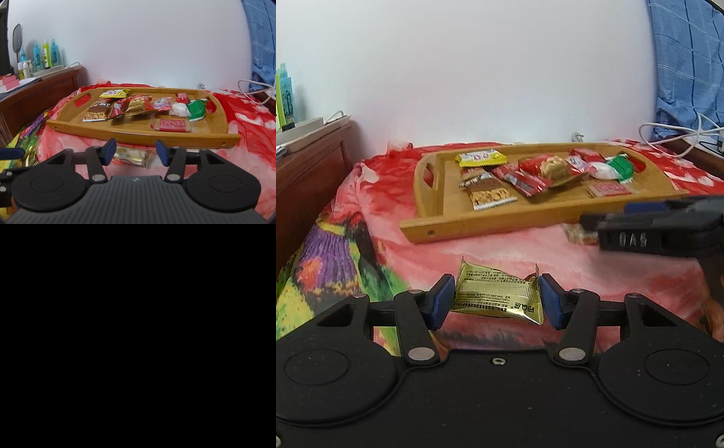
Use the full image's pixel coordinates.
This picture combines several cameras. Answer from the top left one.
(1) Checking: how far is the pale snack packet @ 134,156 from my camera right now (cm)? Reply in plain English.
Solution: The pale snack packet @ 134,156 is at a depth of 16.4cm.
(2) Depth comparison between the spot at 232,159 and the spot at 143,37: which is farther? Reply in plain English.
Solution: Comparing how far the spot at 232,159 and the spot at 143,37 are from the camera, the farther is the spot at 143,37.
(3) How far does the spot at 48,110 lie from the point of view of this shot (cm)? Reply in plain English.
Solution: The camera's distance to the spot at 48,110 comes out to 41.0cm.
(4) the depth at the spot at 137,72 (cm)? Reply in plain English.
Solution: In camera coordinates, the spot at 137,72 has a depth of 63.3cm.
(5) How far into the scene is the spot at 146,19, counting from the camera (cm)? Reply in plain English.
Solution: In camera coordinates, the spot at 146,19 has a depth of 50.7cm.
